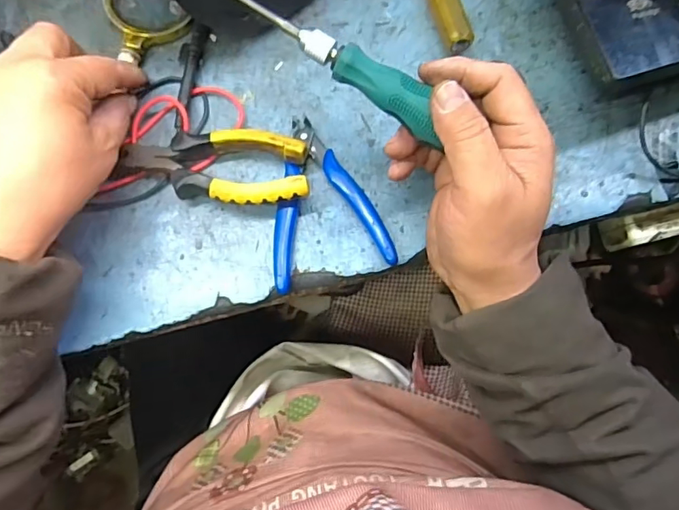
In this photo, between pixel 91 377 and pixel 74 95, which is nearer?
pixel 74 95

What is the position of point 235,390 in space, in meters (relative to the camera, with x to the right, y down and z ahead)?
(-0.093, 0.123, 0.489)

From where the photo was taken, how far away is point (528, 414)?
0.314 meters

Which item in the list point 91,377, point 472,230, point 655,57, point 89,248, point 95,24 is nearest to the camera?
point 472,230

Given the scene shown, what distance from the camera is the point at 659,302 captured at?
3.627 feet

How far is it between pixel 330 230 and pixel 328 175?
0.038 metres

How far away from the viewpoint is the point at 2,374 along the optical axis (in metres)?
0.290

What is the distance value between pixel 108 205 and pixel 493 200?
259 mm

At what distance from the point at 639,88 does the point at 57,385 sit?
413 mm

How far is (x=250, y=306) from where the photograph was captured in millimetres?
356

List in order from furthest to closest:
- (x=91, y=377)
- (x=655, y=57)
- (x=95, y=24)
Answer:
1. (x=91, y=377)
2. (x=95, y=24)
3. (x=655, y=57)

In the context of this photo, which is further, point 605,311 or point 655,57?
point 605,311

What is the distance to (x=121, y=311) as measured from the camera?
1.165 ft

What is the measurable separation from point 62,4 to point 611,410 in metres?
0.476

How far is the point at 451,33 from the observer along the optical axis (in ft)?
1.210

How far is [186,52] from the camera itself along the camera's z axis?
0.393 m

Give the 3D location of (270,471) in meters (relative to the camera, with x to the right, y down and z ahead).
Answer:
(-0.043, 0.139, 0.345)

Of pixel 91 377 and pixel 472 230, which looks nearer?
pixel 472 230

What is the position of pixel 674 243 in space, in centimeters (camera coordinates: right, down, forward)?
(71.2, -2.6, 108.0)

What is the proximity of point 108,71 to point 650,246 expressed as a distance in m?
1.112

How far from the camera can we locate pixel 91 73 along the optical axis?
1.031 feet

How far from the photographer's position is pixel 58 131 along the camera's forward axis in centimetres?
29.4

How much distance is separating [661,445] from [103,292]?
36.1 cm
